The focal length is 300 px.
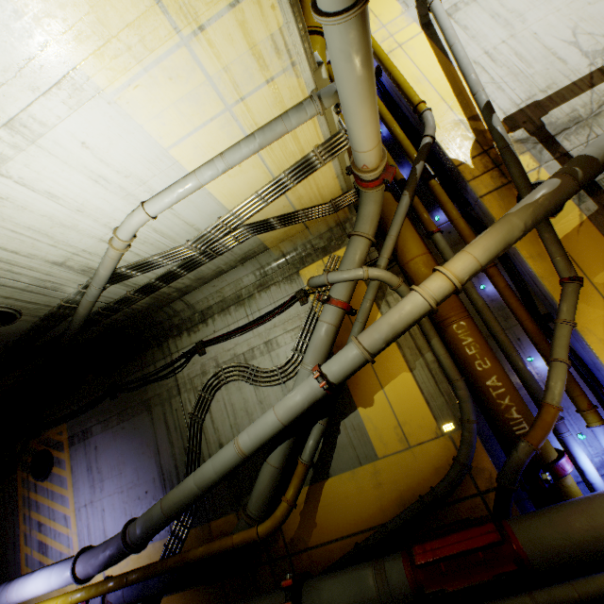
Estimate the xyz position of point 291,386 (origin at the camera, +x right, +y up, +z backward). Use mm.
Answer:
(-249, -1936, -6922)

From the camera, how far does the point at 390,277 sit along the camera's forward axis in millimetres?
6148

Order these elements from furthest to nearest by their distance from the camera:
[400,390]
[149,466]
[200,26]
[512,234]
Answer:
[149,466] → [400,390] → [512,234] → [200,26]

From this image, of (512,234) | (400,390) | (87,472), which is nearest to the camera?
(512,234)

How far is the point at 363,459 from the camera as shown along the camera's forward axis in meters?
6.11

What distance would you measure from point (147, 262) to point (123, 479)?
5829mm

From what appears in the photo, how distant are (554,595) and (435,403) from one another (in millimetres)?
2804

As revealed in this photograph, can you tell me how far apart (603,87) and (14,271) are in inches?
469

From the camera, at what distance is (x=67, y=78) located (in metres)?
3.14

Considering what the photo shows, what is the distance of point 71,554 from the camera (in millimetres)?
7723

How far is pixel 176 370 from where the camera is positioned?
7945mm

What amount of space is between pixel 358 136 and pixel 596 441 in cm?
673

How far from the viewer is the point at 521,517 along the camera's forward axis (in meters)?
4.43

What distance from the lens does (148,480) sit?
751cm

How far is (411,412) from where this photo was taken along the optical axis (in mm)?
6031

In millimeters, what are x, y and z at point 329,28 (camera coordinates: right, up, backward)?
(297, 2912, -3219)

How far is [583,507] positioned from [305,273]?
20.2ft

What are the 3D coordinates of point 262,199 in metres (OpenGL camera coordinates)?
(-0.73, 1.91, -5.63)

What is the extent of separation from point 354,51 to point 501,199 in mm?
4781

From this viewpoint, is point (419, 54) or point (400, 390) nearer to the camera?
point (400, 390)

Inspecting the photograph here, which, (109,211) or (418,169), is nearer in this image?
(109,211)

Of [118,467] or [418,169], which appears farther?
[118,467]

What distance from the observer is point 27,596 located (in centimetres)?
648
